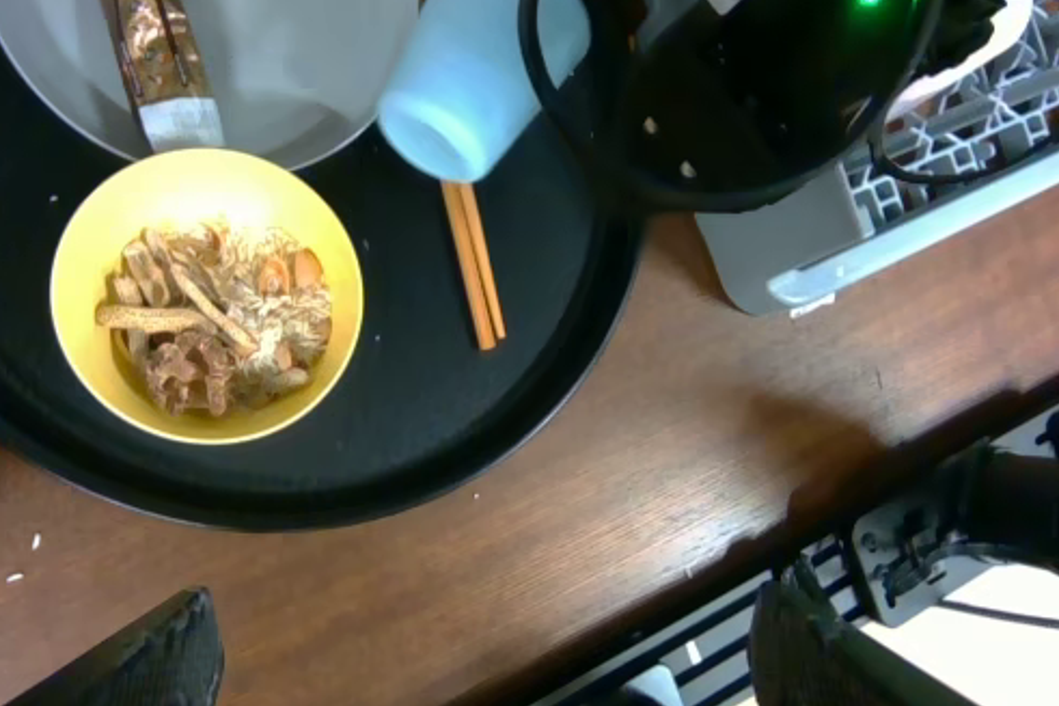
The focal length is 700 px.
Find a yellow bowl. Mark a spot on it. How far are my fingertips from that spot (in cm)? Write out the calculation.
Where the fingertips would meet: pixel (484, 623), depth ≈ 9.5 cm
Yellow bowl: pixel (195, 186), depth ≈ 30.2 cm
Forward = object depth − fingertip depth = 30.2 − 9.5 = 20.7 cm
Right of the fingertips ≈ -12.7 cm
Down from the fingertips ≈ -11.5 cm
Straight-line distance = √(forward² + right² + down²) = √(20.7² + (-12.7)² + (-11.5)²) = 26.9 cm
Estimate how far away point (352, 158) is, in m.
0.35
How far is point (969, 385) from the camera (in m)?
0.45
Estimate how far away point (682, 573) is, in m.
0.39
